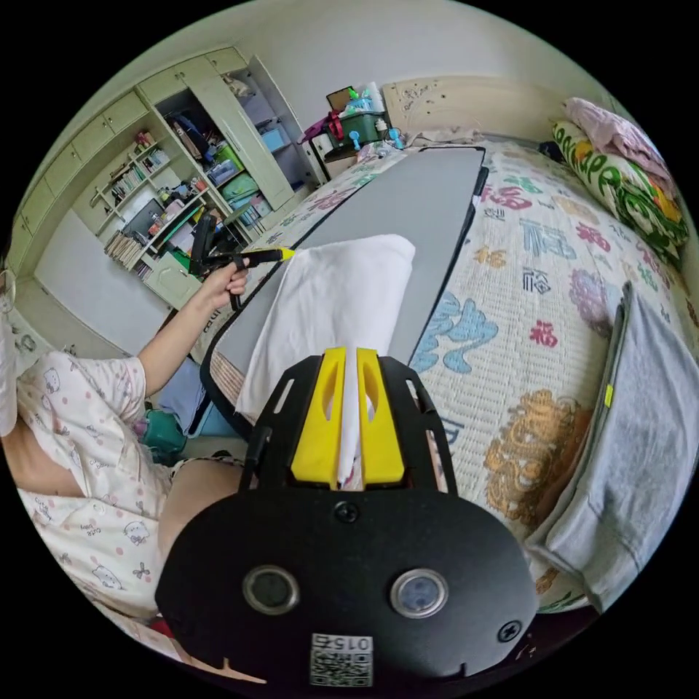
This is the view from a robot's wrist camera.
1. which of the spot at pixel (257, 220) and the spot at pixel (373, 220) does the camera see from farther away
The spot at pixel (257, 220)
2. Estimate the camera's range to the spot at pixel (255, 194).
111.1 inches
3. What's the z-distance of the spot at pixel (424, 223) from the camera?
23.4 inches
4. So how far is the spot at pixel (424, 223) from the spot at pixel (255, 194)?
152.8 inches
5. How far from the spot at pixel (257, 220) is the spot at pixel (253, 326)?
148.0 inches
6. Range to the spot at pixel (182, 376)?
43.5 inches
